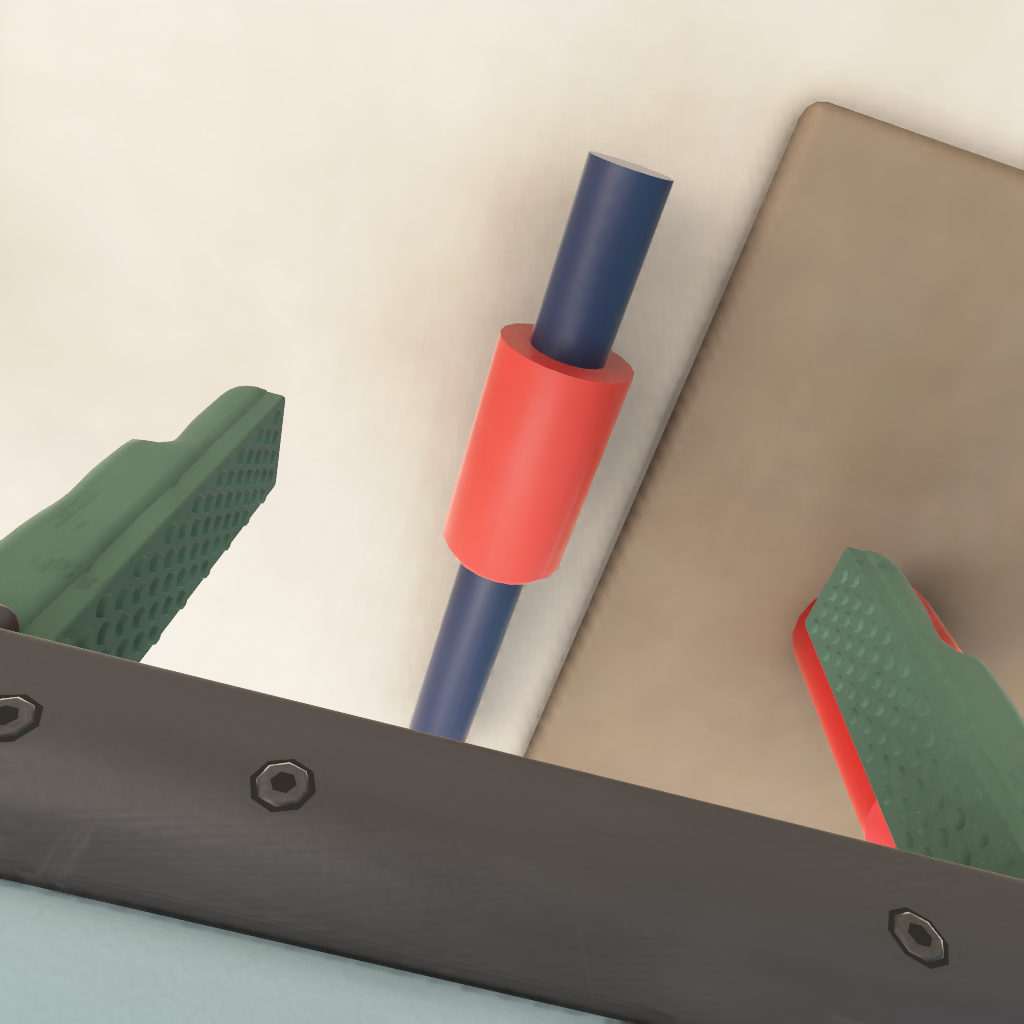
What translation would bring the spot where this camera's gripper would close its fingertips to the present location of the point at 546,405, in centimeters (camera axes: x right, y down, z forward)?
(-0.3, -2.0, -0.8)

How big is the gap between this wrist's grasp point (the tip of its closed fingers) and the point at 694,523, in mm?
53

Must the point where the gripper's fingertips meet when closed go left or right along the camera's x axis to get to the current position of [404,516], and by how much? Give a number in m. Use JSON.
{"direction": "left", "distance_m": 0.038}

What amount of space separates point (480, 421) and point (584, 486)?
0.083 ft

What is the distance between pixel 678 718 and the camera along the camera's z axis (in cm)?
22.2

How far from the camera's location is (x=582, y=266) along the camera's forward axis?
0.453 feet

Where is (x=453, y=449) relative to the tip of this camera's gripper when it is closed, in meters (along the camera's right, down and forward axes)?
(-0.024, -0.016, 0.042)

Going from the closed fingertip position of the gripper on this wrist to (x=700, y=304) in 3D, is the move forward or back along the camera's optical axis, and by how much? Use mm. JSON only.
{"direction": "forward", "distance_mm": 20}

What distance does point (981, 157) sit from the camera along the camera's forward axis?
0.492 feet

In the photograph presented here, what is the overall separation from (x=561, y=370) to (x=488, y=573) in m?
0.047

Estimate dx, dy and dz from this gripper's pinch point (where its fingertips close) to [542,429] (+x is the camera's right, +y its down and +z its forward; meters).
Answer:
(-0.003, -0.016, -0.006)

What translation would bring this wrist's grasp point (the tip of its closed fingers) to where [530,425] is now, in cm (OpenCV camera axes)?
(-0.6, -1.7, -0.5)

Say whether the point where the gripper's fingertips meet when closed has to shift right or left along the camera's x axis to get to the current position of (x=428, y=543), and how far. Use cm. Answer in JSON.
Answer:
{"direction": "left", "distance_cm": 3.2}

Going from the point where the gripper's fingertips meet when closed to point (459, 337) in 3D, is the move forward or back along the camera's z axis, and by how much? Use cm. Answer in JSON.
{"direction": "forward", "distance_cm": 2.8}

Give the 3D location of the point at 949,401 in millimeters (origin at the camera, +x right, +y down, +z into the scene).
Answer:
(97, -25, 171)

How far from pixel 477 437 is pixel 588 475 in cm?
2.4

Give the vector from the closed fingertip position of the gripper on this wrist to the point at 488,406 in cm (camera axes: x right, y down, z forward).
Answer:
(-1.4, -2.1, 0.0)

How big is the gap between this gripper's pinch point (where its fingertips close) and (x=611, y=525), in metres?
0.052

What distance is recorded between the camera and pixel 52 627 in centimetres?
8.2

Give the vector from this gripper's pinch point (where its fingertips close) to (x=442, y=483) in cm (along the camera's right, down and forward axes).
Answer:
(-2.7, -0.8, 4.7)
